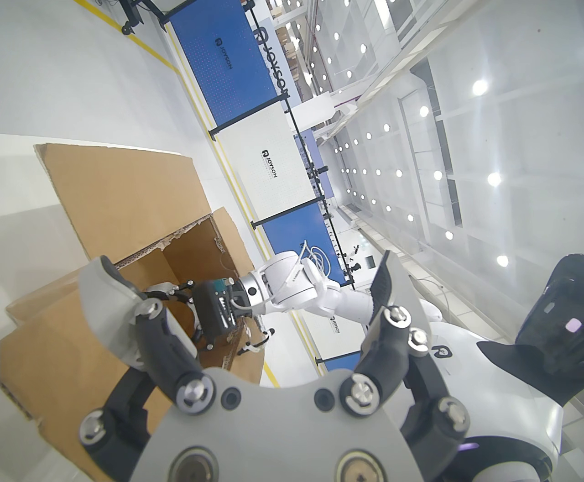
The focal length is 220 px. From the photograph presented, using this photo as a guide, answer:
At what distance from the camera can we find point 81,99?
1136mm

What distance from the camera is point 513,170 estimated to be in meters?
3.732

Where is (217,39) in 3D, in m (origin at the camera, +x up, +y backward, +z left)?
(2.522, -2.535, 0.756)

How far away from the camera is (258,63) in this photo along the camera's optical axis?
101.63 inches

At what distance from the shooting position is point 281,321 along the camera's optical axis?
310.5cm

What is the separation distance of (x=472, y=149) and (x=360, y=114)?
3.790m

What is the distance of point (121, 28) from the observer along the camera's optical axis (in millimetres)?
1683

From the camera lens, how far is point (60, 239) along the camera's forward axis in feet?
1.023

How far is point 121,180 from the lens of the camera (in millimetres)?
240

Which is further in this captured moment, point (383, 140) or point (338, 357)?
point (383, 140)

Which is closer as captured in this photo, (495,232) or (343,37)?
(495,232)

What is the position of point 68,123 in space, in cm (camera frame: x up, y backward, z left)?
(61.4, -101.9, 106.7)

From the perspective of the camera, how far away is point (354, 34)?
17.568 ft

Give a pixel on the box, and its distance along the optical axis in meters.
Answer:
(137, 192), 0.262 meters

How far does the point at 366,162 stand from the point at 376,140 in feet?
2.576

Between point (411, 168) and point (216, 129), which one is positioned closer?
point (216, 129)

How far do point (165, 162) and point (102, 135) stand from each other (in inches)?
52.53

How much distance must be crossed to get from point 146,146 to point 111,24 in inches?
44.51
